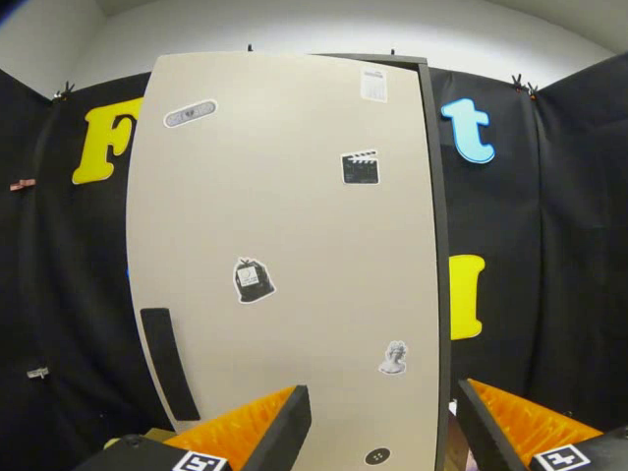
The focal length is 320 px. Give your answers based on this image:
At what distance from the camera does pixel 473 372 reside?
863 millimetres

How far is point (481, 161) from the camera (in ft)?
2.903

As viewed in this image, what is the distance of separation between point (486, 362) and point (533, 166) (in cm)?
79.5

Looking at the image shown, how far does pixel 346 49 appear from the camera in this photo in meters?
0.904

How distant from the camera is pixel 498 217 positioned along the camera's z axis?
2.905 ft

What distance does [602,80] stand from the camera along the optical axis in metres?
0.589

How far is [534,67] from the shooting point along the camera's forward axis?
0.940 m

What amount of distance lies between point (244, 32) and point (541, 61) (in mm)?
1213

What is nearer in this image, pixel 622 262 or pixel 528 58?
pixel 622 262

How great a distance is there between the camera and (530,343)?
87.6 cm

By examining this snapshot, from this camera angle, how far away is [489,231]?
881mm

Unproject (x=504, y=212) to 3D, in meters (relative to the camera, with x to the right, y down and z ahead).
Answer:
(0.594, -0.090, 0.887)

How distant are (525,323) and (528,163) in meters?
0.644

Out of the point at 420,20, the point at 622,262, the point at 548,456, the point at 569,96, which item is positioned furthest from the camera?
the point at 420,20

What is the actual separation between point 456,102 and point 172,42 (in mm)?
1017

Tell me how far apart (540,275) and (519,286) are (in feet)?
0.332

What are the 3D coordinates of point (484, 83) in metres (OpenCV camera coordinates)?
(0.570, -0.646, 0.918)

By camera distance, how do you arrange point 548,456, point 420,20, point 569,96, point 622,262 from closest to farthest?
point 548,456 → point 622,262 → point 569,96 → point 420,20

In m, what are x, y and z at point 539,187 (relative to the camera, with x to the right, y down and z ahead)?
(0.759, -0.205, 0.901)

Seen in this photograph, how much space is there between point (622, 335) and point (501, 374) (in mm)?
451

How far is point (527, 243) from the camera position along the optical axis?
88.8 cm

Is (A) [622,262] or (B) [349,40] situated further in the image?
(B) [349,40]

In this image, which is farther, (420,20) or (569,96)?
(420,20)
